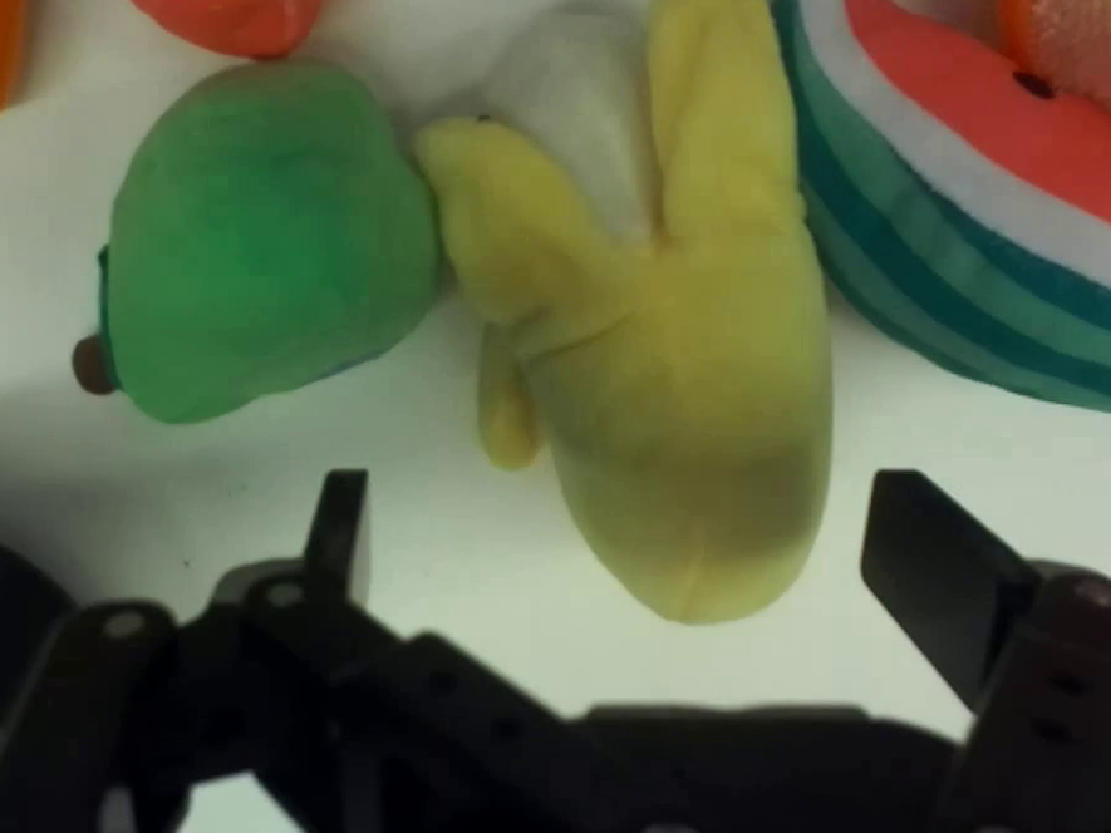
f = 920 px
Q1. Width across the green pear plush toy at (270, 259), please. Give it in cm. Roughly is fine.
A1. about 7 cm

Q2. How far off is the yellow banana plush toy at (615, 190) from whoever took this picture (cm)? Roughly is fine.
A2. about 16 cm

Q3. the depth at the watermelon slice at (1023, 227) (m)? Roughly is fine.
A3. about 0.16 m

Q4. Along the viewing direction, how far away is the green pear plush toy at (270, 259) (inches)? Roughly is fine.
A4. about 6 in

